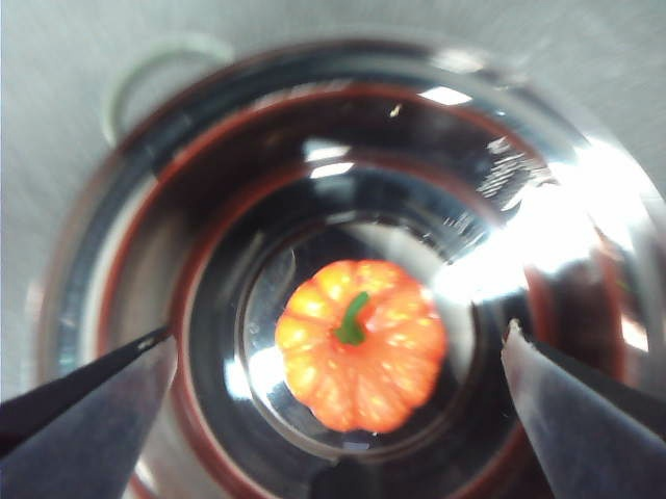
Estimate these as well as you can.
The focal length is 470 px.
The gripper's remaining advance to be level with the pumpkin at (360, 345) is 5.1 centimeters.
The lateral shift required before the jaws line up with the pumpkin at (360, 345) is 0.8 centimeters right.
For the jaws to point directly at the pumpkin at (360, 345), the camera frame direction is down.
